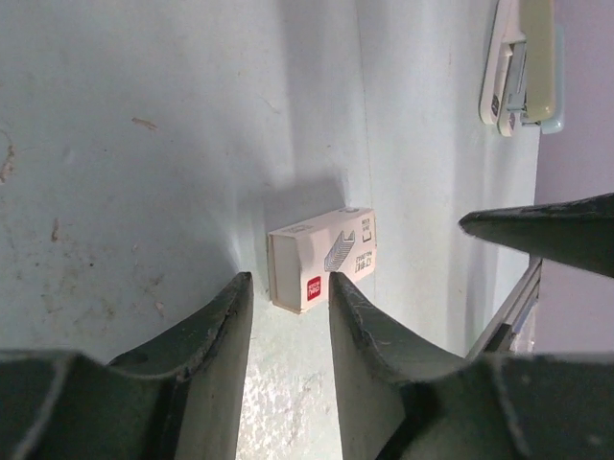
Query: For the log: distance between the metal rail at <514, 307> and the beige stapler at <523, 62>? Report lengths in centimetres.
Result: The metal rail at <514, 307> and the beige stapler at <523, 62> sit about 32.8cm from each other.
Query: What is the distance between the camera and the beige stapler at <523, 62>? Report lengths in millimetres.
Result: The beige stapler at <523, 62> sits 326mm from the camera.
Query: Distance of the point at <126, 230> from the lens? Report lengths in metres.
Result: Seen from the camera, the point at <126, 230> lies at a depth of 0.113m.
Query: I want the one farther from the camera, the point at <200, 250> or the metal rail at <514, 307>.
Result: From the camera's viewpoint, the farther of the point at <200, 250> and the metal rail at <514, 307> is the metal rail at <514, 307>.
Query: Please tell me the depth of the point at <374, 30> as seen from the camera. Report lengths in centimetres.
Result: In camera coordinates, the point at <374, 30> has a depth of 20.0cm.
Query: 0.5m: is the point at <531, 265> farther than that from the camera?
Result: yes
